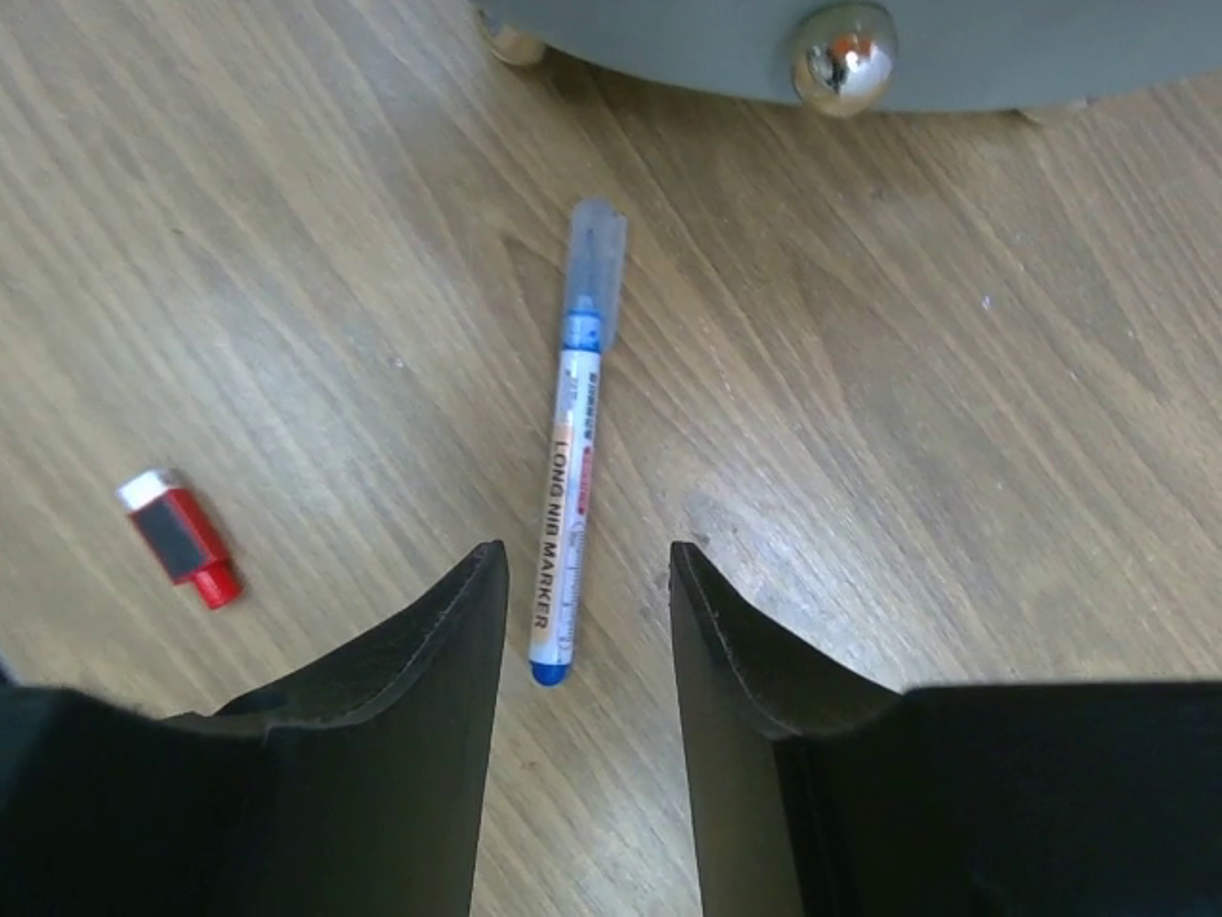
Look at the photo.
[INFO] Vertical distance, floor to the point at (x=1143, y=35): 6.7 centimetres
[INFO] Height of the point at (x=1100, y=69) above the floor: 5.3 centimetres
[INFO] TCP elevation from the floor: 6.8 centimetres
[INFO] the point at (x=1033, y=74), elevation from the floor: 5.0 centimetres
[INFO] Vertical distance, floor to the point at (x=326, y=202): 0.0 centimetres
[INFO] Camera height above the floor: 21.7 centimetres
